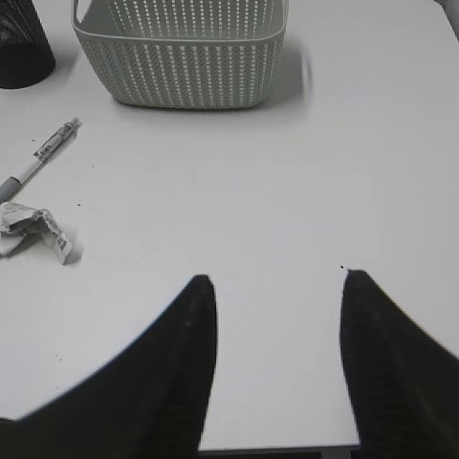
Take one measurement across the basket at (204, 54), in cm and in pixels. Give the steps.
Physical span ~ 18.2 cm
Edge pixels: (86, 54), (279, 54)
Span in pixels = 279 - 86 = 193 px
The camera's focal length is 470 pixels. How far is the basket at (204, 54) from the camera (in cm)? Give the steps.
Depth = focal length * physical span / span in pixels = 470 * 18.2 / 193 = 44.3 cm
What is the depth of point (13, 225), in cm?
36.9
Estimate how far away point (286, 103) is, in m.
0.509
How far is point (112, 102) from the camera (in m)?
0.502
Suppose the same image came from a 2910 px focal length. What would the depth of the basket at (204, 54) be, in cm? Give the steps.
Depth = focal length * physical span / span in pixels = 2910 * 18.2 / 193 = 274.4 cm
